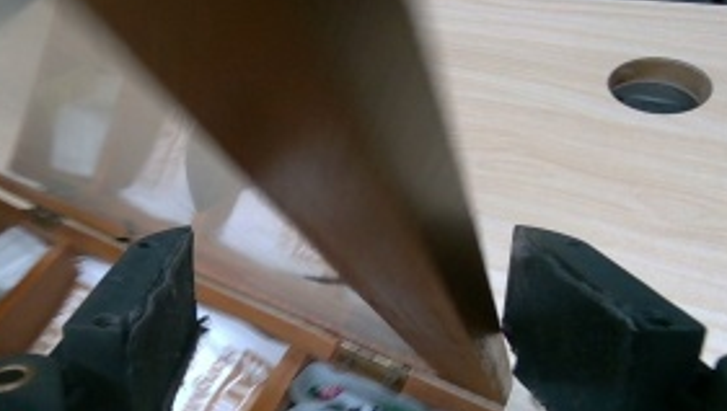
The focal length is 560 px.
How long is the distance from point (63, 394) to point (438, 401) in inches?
5.19

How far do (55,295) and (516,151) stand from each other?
0.784 ft

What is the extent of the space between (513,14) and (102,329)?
38.3 centimetres

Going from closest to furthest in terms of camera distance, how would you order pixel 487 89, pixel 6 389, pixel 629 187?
pixel 6 389 < pixel 629 187 < pixel 487 89

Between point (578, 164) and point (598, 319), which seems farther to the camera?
point (578, 164)

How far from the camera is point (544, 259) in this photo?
0.295 ft

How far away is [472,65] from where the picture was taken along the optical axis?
0.363 metres

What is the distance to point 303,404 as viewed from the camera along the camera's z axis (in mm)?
179

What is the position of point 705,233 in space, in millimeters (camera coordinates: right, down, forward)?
(149, 13, 263)

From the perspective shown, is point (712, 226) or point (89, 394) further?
point (712, 226)

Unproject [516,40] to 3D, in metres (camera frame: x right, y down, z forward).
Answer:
(0.096, -0.105, 0.376)

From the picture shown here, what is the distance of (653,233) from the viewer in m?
0.266

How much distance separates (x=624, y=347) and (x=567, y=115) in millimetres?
272

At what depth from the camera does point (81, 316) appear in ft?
0.219

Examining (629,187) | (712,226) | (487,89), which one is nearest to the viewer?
(712,226)

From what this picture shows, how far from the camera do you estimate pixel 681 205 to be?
275mm

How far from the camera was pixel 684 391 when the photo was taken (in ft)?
0.235

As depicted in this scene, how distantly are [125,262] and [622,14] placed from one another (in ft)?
1.236

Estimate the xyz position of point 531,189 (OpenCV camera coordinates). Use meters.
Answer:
(0.082, -0.007, 0.291)

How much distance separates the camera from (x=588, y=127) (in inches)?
12.40

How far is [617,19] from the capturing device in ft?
1.229

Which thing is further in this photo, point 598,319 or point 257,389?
point 257,389

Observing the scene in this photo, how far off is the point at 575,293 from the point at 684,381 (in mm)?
16
